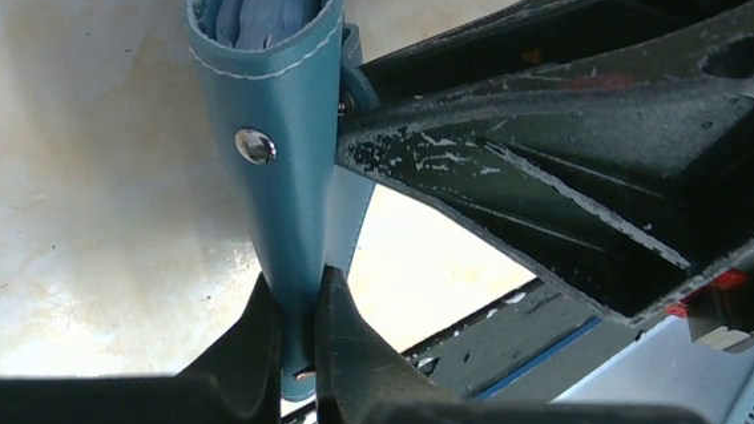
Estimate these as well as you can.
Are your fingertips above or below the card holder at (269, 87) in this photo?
In the photo, the fingertips are below the card holder at (269, 87).

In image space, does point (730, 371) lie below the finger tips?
Yes.

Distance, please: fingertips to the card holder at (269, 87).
About 3.1 in from the card holder at (269, 87).

